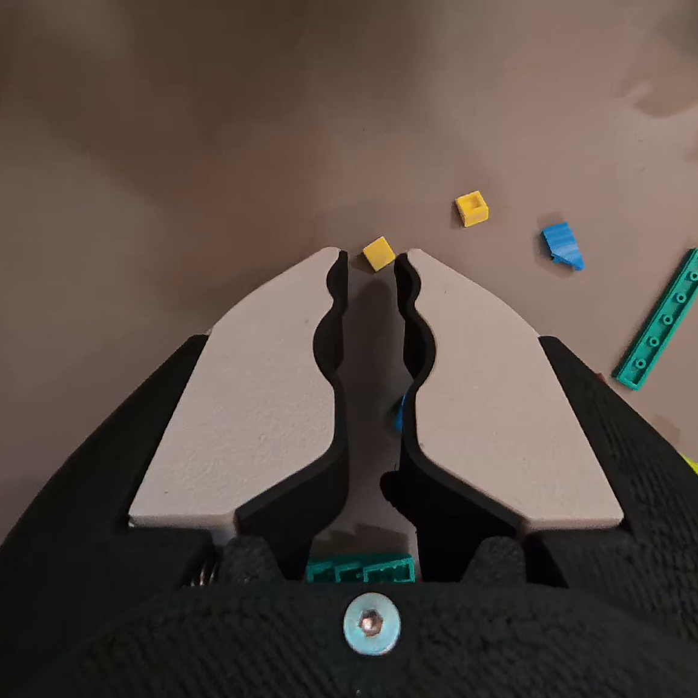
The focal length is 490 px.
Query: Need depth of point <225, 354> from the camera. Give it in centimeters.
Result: 9.2 cm.
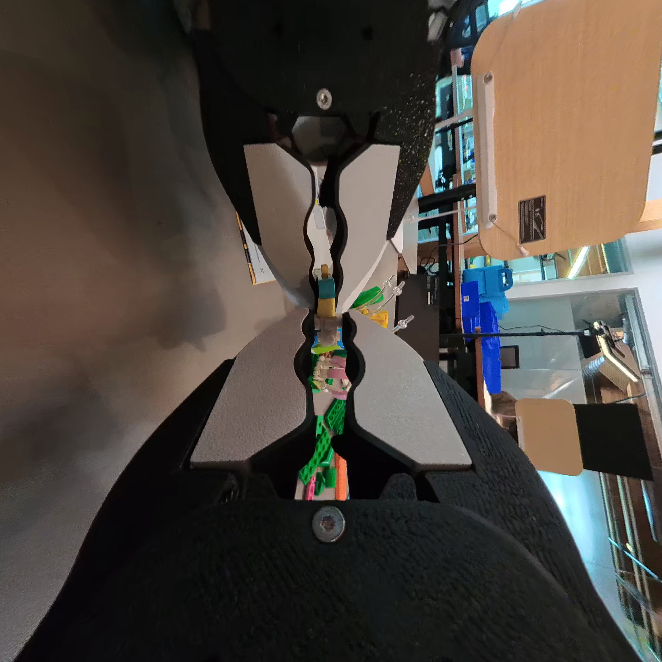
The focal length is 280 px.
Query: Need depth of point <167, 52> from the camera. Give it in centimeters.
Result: 14.7 cm.
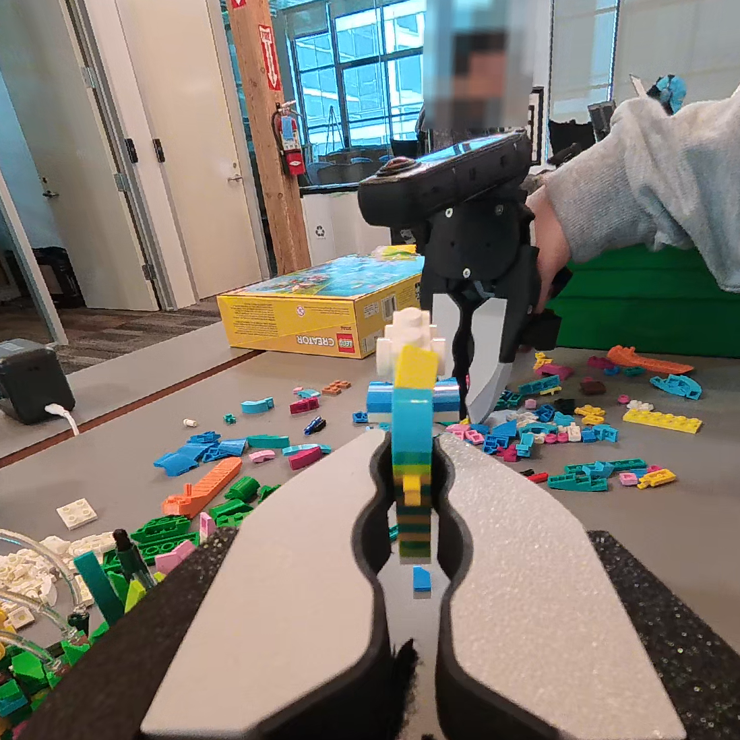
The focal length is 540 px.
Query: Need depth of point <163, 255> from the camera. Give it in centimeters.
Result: 468.3 cm.
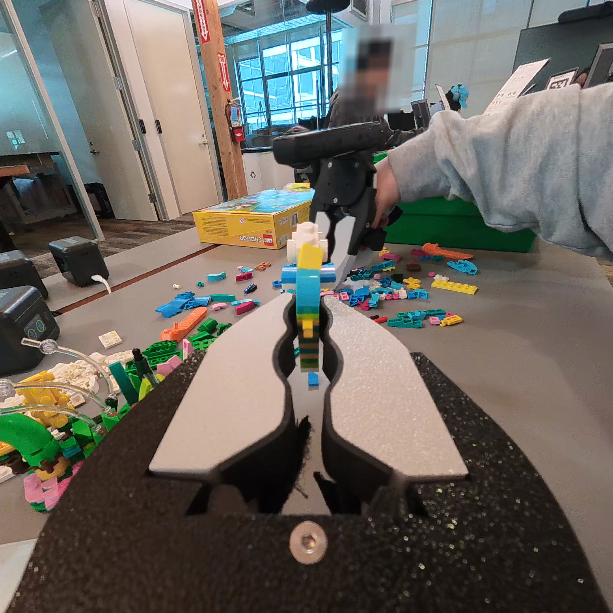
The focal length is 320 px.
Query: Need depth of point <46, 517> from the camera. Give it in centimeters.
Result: 16.8 cm.
